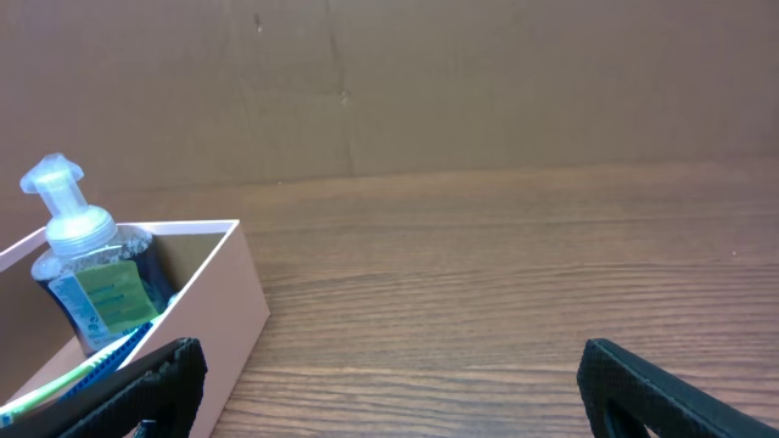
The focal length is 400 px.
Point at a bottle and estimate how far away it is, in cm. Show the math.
Pixel: (99, 269)
Edges: (32, 169), (139, 324)
Size in the image = sqrt((139 - 32)**2 + (324 - 169)**2) = 188 px
Physical size ~ 14.0 cm
Depth = focal length * physical size / size in the image = 400 * 14.0 / 188 = 29.8 cm
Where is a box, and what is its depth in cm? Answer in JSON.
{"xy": [217, 314], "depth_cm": 28.3}
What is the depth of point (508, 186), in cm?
55.4
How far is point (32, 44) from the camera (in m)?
0.57
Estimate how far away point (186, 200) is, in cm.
62.0
